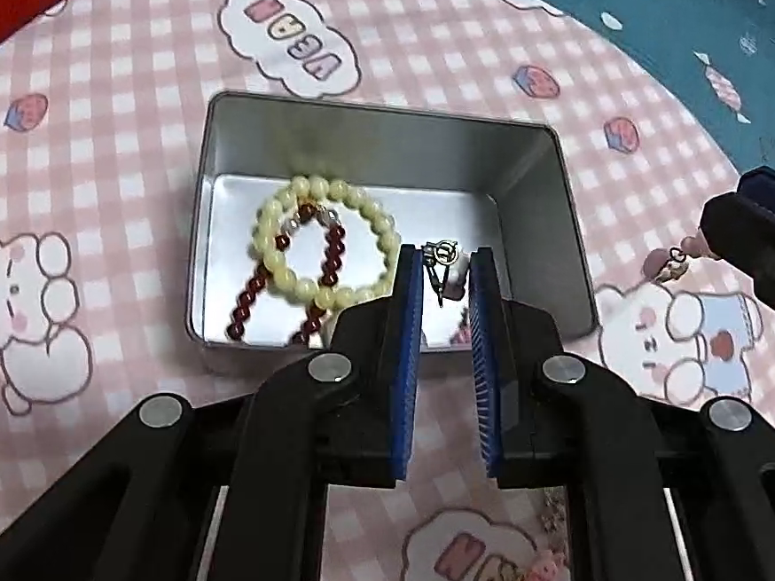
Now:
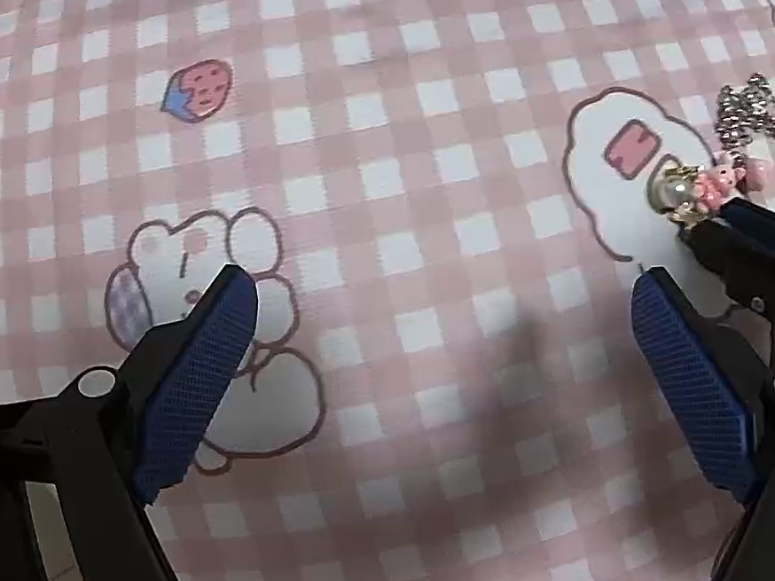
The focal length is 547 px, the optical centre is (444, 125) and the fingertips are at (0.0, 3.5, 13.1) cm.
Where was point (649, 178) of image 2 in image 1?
[475, 576]
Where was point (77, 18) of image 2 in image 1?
out of view
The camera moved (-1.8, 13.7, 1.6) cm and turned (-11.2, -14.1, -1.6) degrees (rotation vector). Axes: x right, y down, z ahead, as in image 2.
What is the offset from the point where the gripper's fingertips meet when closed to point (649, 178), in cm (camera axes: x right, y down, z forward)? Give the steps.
In image 1: (475, 576)
Lens distortion: too large to triangulate
Depth by eye ~ 18.1 cm
Right of the camera ~ 7.2 cm
Down from the camera ~ 1.8 cm
Offset = (right, down, depth) - fingertips = (7.2, 1.8, 18.1) - (0.0, 3.5, 13.1) = (7.2, -1.7, 5.0) cm
If I closed now, would that point be between the fingertips? no
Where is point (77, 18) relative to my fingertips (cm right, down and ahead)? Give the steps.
In image 1: out of view, so can't triangulate
Depth by eye ~ 17.6 cm
Right of the camera ~ -14.4 cm
Down from the camera ~ -4.2 cm
Offset = (right, down, depth) - fingertips = (-14.4, -4.2, 17.6) - (0.0, 3.5, 13.1) = (-14.4, -7.7, 4.5) cm
If I closed now, would that point be between the fingertips? no
